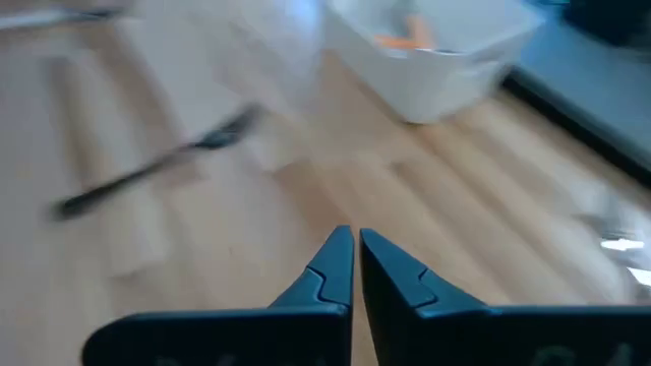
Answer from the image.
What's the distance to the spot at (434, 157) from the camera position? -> The spot at (434, 157) sits about 295 millimetres away.
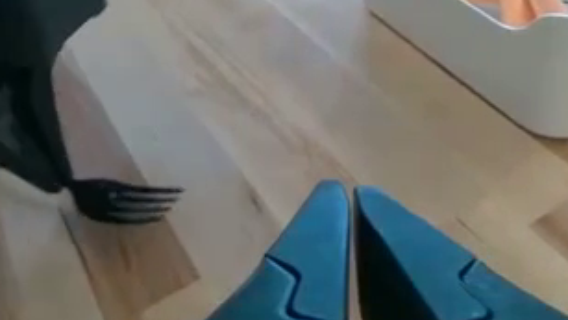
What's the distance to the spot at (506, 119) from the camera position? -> The spot at (506, 119) sits about 319 millimetres away.
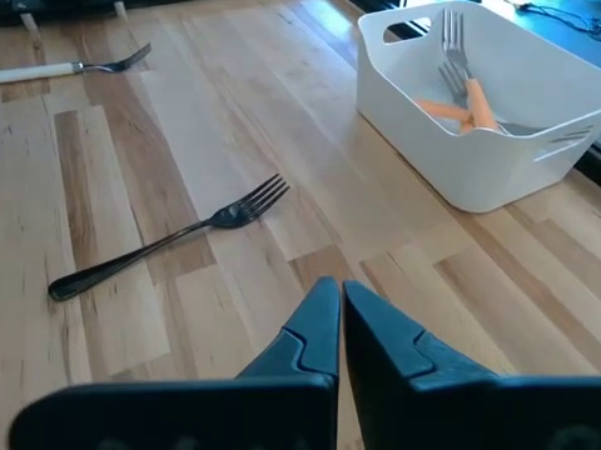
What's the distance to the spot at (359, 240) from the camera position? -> The spot at (359, 240) sits about 297 millimetres away.
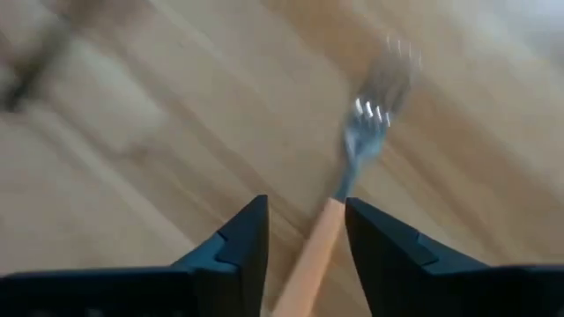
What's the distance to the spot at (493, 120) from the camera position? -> The spot at (493, 120) sits about 176 millimetres away.
